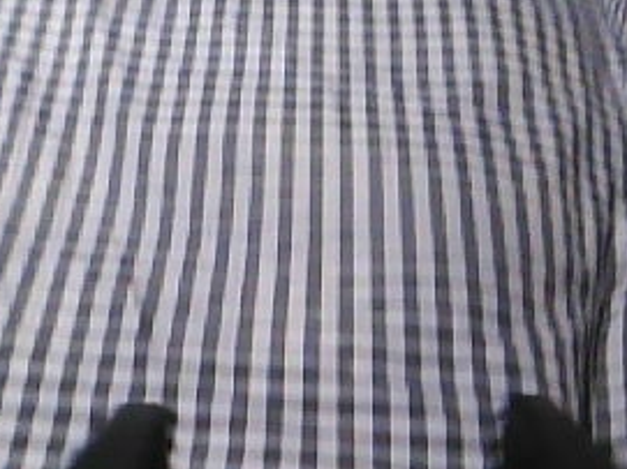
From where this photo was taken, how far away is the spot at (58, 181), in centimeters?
Around 82.6 cm

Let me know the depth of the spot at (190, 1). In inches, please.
Around 38.2 in

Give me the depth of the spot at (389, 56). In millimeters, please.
Around 907 mm

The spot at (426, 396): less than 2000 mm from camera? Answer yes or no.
Yes

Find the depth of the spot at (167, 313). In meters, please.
Around 0.738 m

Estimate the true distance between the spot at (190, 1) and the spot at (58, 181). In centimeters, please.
Around 23.1 cm

